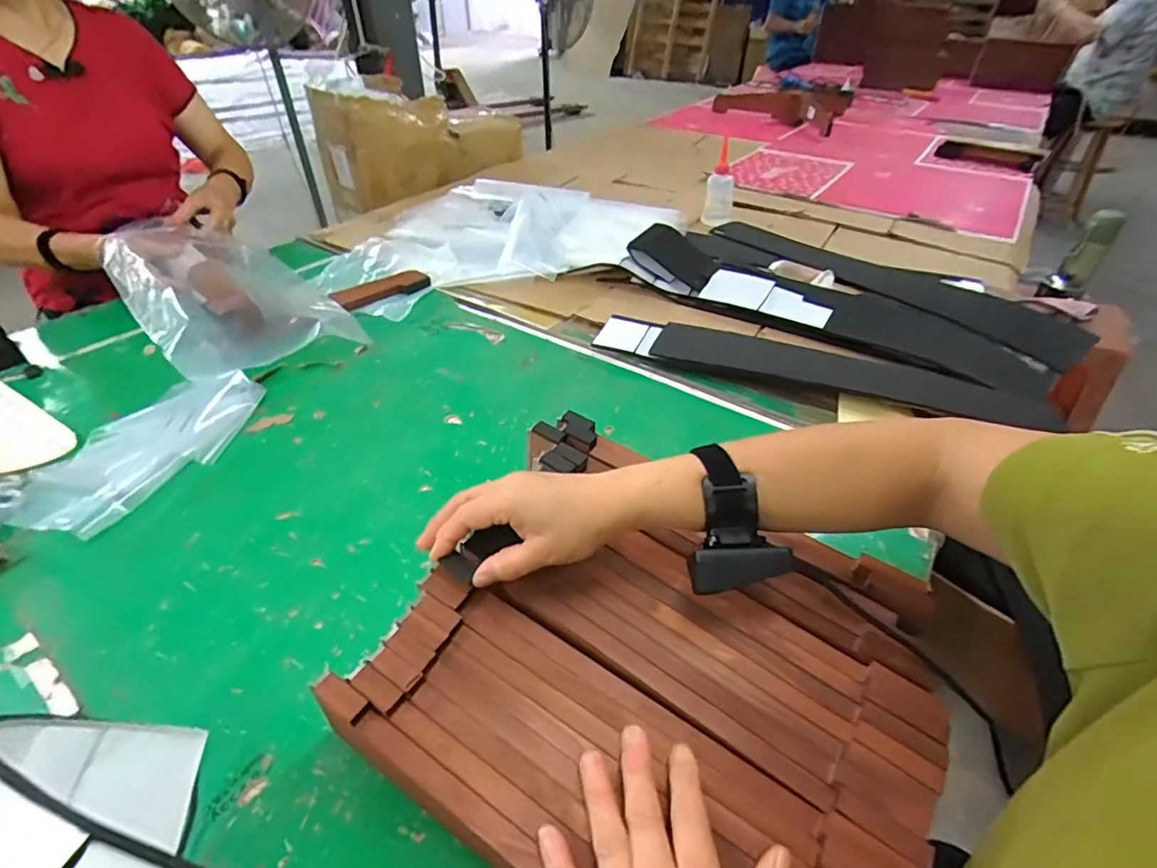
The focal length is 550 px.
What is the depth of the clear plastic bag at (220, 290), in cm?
83.3
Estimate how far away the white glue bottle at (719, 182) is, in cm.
110.9
